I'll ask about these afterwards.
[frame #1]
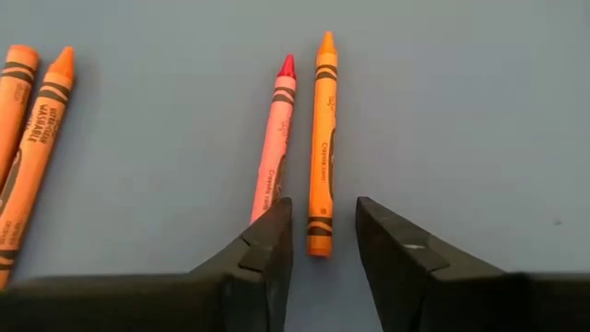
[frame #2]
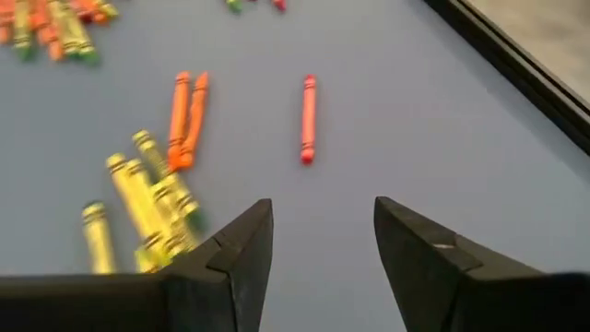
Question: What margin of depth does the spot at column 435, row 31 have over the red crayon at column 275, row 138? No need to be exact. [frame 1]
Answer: 2cm

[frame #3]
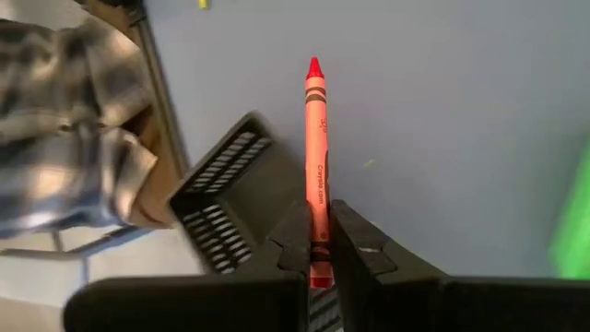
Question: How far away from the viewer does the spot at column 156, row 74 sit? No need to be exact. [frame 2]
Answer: 26cm

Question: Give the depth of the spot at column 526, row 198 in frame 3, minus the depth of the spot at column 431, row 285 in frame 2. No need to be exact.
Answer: 13cm

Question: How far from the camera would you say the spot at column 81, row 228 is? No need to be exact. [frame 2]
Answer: 19cm

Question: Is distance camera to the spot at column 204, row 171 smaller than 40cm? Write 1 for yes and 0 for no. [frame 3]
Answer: 1

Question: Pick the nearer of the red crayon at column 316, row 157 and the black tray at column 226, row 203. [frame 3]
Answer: the red crayon

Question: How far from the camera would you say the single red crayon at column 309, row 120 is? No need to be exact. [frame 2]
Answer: 24cm

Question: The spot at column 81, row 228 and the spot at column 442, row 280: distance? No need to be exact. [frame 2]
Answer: 21cm

